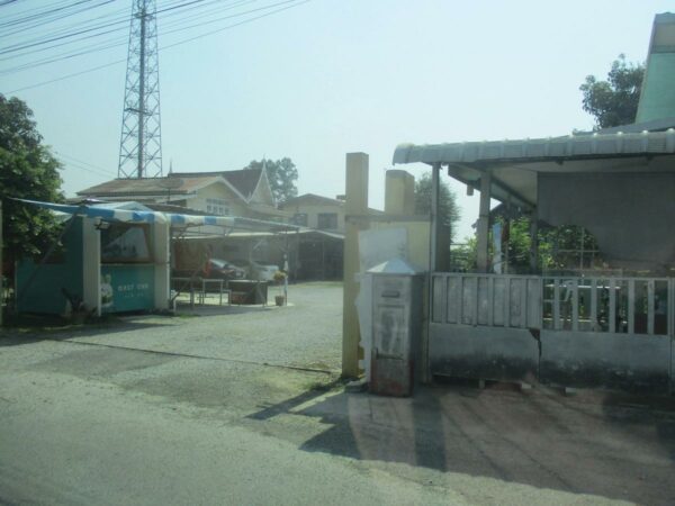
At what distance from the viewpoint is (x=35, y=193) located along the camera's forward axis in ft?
43.0

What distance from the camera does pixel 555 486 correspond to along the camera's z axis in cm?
462

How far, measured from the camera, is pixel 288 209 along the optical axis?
4978cm

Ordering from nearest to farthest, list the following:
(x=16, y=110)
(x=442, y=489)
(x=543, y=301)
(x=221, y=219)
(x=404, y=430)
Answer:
(x=442, y=489), (x=404, y=430), (x=543, y=301), (x=221, y=219), (x=16, y=110)

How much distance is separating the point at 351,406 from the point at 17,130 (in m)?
30.7

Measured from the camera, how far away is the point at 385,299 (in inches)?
289

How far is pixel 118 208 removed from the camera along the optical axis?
528 inches

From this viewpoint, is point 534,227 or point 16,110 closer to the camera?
point 534,227

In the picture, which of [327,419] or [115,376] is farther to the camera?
[115,376]

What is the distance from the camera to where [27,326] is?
42.6ft

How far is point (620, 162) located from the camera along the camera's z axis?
748 cm

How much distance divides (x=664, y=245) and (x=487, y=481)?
506cm

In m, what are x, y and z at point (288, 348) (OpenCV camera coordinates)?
(-0.84, 1.63, 10.74)

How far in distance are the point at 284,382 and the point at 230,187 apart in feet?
100

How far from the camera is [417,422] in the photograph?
623 cm

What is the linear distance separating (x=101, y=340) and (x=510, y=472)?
333 inches

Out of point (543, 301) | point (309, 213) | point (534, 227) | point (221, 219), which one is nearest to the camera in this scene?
point (543, 301)

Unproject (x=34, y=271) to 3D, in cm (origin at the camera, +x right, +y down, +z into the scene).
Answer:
(-694, 42, 1430)

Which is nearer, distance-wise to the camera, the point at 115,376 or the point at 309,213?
the point at 115,376

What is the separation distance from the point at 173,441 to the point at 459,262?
27.0 ft

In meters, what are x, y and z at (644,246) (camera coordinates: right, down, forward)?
(4.02, -0.08, 8.20)

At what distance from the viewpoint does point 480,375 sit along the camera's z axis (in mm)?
7363

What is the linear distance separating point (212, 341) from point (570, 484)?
7708 mm
